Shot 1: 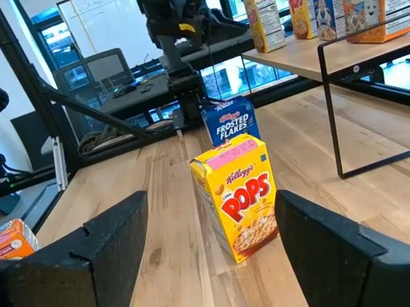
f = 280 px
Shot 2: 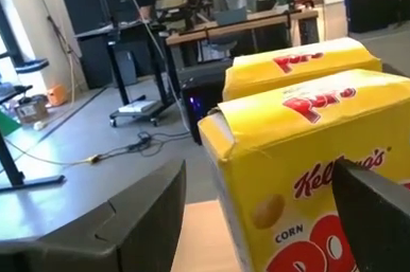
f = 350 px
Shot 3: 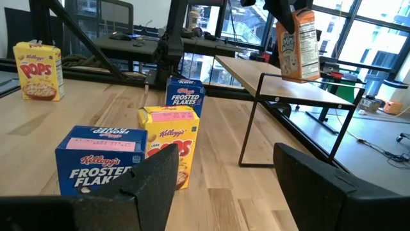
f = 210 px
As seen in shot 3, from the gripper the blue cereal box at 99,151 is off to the left.
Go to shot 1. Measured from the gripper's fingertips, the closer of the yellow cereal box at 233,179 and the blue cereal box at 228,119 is the yellow cereal box.
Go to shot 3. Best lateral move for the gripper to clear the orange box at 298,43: left.
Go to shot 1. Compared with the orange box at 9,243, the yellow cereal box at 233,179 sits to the right in the photo.
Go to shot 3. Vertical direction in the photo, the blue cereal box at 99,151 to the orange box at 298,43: up.
